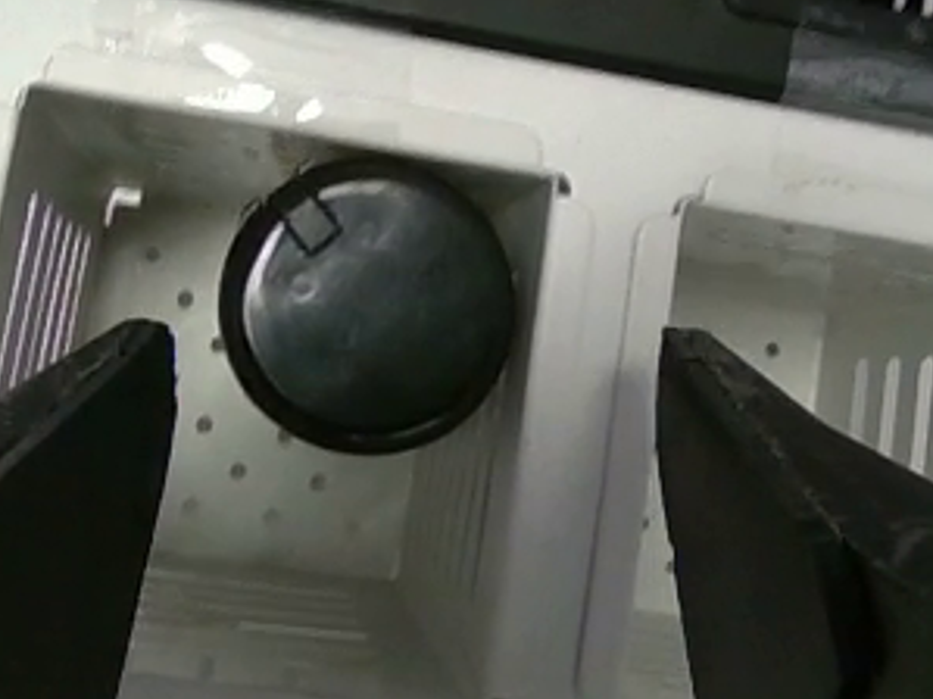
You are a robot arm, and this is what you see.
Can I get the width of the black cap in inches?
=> around 1.6 inches
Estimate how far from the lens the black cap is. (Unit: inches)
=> around 6.5 inches
